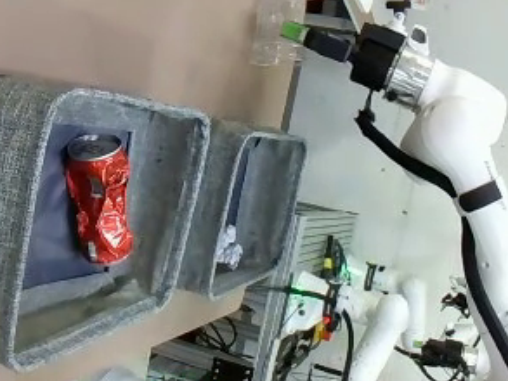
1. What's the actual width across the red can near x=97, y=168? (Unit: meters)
~0.050m
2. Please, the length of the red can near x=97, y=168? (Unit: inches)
~5.0in
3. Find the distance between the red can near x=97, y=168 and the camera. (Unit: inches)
~21.8in
